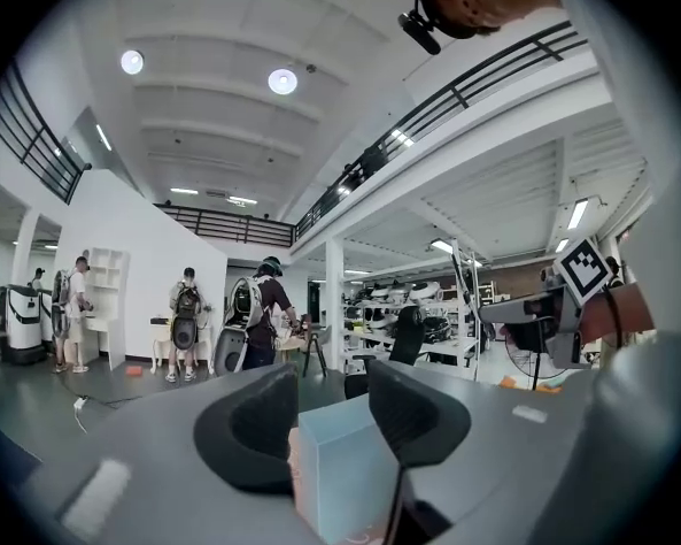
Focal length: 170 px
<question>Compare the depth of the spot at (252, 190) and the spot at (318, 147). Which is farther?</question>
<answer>the spot at (252, 190)</answer>
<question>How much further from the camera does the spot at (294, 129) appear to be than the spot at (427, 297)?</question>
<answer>8.9 ft</answer>
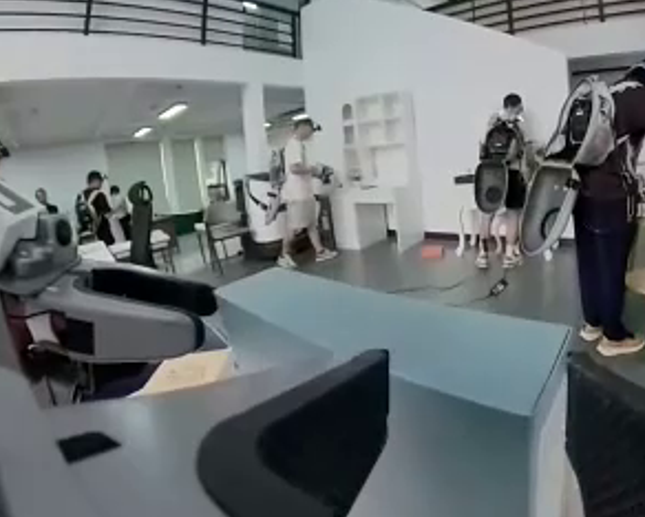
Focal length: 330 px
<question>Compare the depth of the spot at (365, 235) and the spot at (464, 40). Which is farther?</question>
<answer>the spot at (365, 235)</answer>
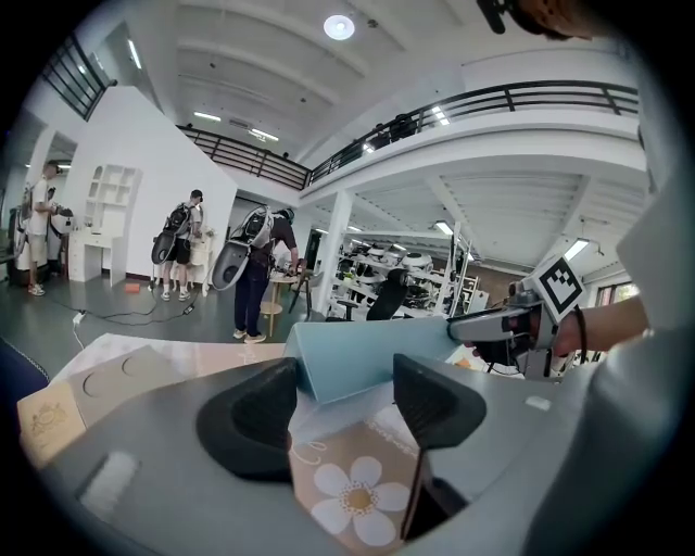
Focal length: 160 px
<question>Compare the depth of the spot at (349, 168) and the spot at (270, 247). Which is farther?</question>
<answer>the spot at (349, 168)</answer>
